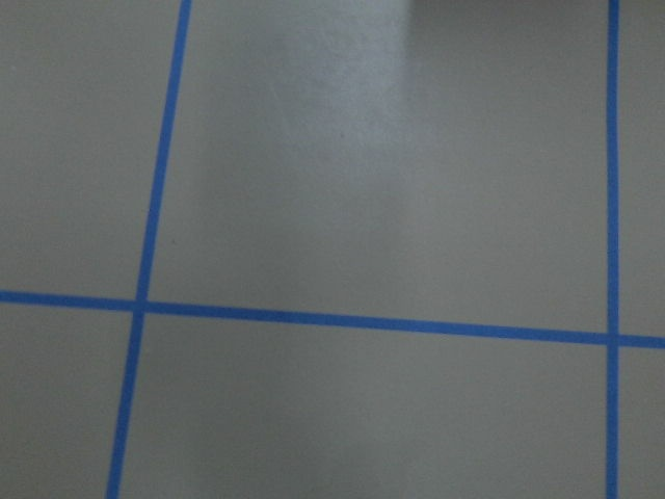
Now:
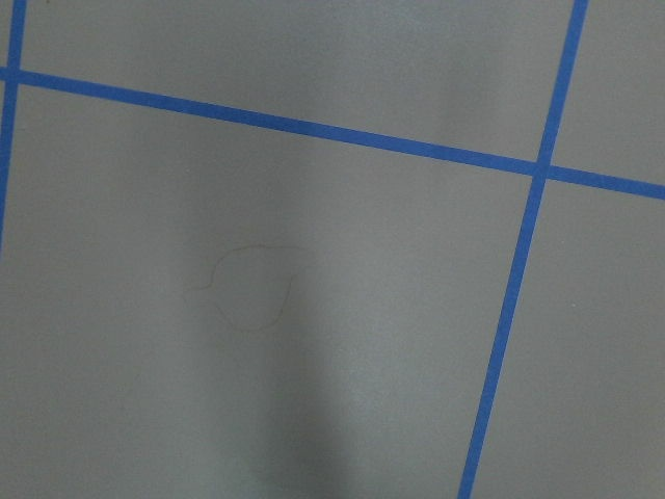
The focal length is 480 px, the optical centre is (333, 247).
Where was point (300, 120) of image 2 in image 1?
[400, 319]
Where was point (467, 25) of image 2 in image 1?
[527, 228]
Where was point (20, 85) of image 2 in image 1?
[146, 314]
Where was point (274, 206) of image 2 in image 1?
[386, 399]
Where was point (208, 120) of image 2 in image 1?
[319, 327]
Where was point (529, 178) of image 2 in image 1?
[604, 347]
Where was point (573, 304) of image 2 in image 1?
out of view
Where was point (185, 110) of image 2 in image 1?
[298, 321]
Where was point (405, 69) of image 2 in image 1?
[483, 267]
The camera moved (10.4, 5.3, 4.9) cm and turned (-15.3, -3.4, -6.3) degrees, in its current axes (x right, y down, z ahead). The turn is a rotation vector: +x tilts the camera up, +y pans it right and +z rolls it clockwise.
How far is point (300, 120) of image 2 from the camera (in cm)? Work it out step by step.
Same point in image 1: (400, 319)
Lens distortion: small
Without the rotation = (400, 319) rotated by (15.3, 3.4, 6.3) degrees = (428, 199)
Shift in x = 428 - 300 = 128 px
Pixels from centre = 428 - 333 = 95 px
Depth = (focal length * move right - pixels from centre * move ahead) / shift = (480 * 10.4 - 95 * 4.9) / 128 = (4992 - 465.5) / 128 = 4526.5 / 128 = 35.4 cm
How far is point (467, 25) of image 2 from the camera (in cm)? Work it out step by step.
Same point in image 1: (527, 228)
Lens distortion: small
Without the rotation = (527, 228) rotated by (15.3, 3.4, 6.3) degrees = (579, 118)
Shift in x = 579 - 467 = 112 px
Pixels from centre = 579 - 333 = 246 px
Depth = (focal length * move right - pixels from centre * move ahead) / shift = (480 * 10.4 - 246 * 4.9) / 112 = (4992 - 1205.4) / 112 = 3786.6 / 112 = 33.8 cm
